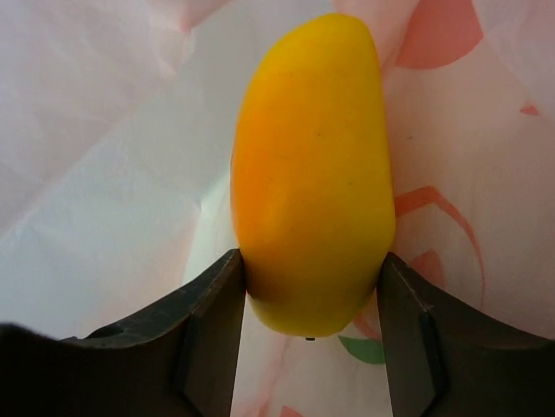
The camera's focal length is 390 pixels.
Lengthwise, the orange-yellow mango-like fruit comes in at around 10.5 centimeters.
A gripper closing on the orange-yellow mango-like fruit needs an opening of about 5.4 centimeters.
